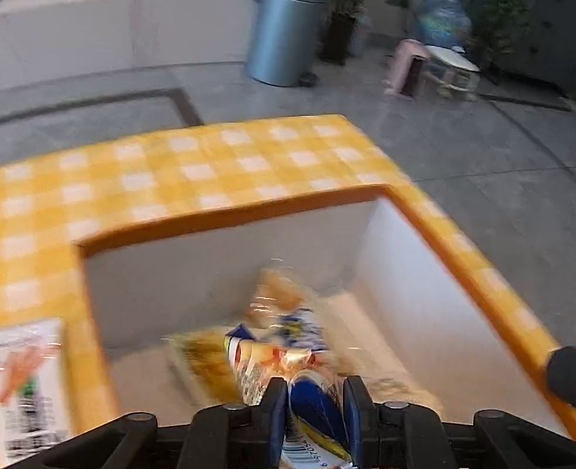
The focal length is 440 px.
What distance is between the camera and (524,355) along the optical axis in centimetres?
22.4

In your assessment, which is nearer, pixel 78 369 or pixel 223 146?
pixel 78 369

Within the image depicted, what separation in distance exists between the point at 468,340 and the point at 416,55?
5.208 ft

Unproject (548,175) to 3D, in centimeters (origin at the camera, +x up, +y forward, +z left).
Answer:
(27.4, 158.9, -107.4)

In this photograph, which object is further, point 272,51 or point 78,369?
point 272,51

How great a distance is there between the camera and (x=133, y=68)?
143.9 centimetres

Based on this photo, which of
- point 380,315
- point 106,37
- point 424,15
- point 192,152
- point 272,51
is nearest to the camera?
point 380,315

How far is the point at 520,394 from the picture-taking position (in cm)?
22.7

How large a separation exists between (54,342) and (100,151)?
0.792 feet

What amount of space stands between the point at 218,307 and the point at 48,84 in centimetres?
139.3

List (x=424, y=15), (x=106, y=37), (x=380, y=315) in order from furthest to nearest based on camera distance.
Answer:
(x=424, y=15) → (x=106, y=37) → (x=380, y=315)

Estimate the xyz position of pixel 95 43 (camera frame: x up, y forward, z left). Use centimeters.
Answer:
(66.4, 129.7, 66.1)

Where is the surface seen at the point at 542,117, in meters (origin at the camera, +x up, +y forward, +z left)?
(0.705, 2.137, -1.424)

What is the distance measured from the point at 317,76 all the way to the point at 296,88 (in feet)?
0.48

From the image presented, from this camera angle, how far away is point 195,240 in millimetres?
251

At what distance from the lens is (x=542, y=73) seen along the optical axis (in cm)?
238.0

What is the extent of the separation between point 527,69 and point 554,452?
2860mm

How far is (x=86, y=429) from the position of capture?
0.788 feet

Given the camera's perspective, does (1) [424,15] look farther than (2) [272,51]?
Yes

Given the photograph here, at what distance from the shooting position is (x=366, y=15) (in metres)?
1.82

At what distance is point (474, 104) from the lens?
1912mm

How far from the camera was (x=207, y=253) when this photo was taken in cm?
26.3

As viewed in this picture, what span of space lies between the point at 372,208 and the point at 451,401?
15.3 cm
